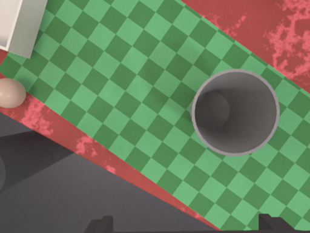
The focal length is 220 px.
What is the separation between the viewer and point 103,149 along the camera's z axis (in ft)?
1.10

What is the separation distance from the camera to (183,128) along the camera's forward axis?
12.95 inches

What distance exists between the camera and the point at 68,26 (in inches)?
12.81

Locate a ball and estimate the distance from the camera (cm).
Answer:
[11, 93], 29.5 cm

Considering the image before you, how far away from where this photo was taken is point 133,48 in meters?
0.33

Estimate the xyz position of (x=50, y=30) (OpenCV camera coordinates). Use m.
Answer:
(-0.158, -0.130, 0.326)

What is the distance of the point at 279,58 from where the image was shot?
12.71 inches

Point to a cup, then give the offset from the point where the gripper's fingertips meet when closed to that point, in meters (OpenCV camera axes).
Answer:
[235, 112], offset (0.095, -0.072, 0.177)

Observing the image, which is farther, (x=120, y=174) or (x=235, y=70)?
(x=120, y=174)

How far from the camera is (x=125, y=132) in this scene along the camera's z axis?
0.33 metres

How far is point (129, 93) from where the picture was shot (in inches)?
12.92

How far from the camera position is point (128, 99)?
329 millimetres

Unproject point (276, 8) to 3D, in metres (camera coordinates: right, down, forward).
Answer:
(0.180, -0.160, 0.319)

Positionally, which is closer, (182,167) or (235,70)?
(235,70)

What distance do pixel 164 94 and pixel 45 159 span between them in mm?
284

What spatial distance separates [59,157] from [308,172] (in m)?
0.49

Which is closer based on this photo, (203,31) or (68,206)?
(203,31)

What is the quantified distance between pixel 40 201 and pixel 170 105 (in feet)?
3.03

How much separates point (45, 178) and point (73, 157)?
0.16 metres
